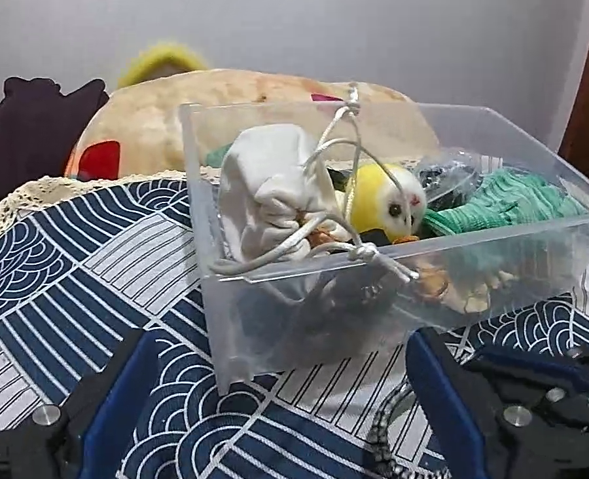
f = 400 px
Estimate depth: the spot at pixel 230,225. 18 cm.
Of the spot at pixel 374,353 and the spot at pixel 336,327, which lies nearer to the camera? The spot at pixel 336,327.
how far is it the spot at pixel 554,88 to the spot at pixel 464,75 70 cm.
